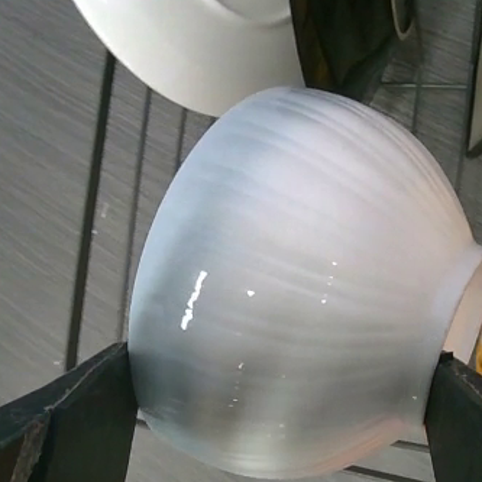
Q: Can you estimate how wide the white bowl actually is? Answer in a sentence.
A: Measured across, the white bowl comes to 7 centimeters.
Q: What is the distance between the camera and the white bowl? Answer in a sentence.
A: Along the camera's viewing axis, the white bowl is 12 centimeters out.
